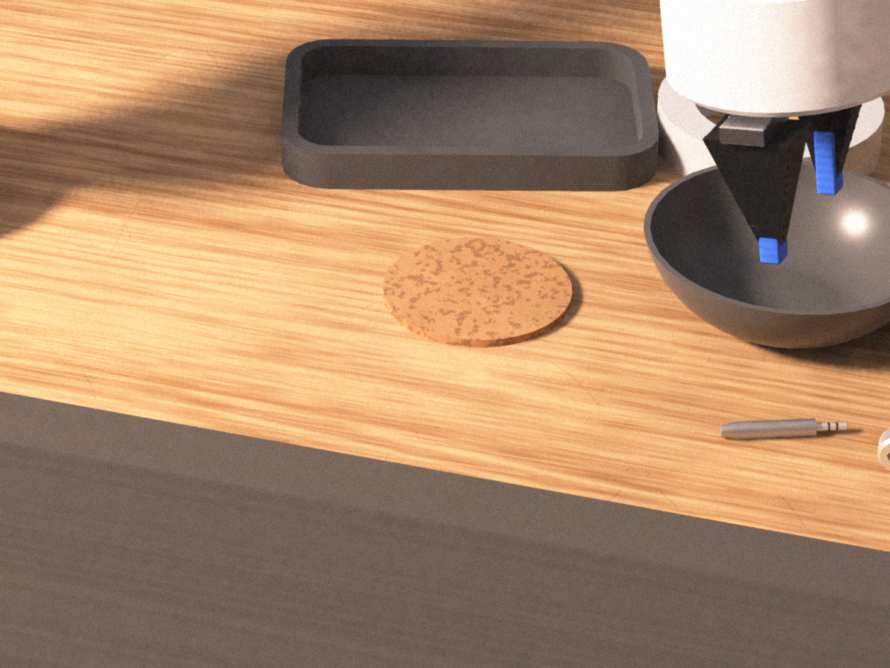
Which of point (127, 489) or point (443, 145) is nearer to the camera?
point (127, 489)

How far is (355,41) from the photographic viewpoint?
1.41m

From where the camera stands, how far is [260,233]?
4.240ft

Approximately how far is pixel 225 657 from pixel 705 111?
72.9cm

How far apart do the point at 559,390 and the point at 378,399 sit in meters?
0.08

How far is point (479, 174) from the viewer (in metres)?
1.32

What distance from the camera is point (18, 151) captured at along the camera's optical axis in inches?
53.22

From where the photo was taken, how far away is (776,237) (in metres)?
0.90

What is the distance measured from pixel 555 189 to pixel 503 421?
19.3 centimetres

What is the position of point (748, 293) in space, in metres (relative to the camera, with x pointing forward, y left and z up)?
(1.250, -0.138, 0.018)

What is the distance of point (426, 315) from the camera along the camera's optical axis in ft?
4.04

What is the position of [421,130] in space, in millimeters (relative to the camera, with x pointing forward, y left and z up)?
(1370, 12, 101)

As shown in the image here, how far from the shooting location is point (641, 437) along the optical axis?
1.16 m

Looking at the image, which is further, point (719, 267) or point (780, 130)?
point (719, 267)

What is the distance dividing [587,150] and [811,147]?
0.39 meters

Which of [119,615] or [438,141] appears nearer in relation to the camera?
[119,615]

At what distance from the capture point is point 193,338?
3.996 ft
